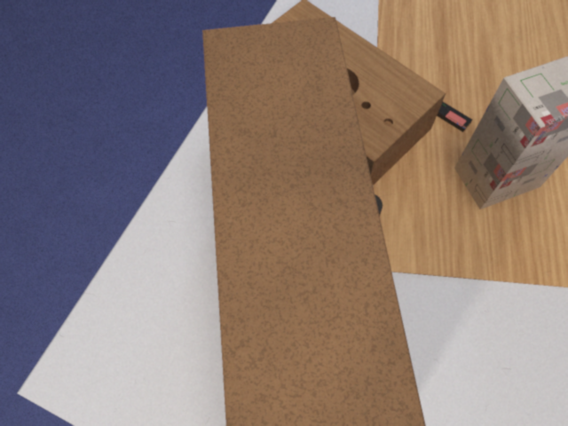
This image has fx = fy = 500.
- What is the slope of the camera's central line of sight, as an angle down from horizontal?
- 64°
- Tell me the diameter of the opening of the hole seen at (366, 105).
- 0.3 inches
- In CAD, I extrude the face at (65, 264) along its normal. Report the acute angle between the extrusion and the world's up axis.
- 0°
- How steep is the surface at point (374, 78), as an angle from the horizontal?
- 0°
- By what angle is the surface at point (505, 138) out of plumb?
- 0°
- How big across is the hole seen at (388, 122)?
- 0.3 inches
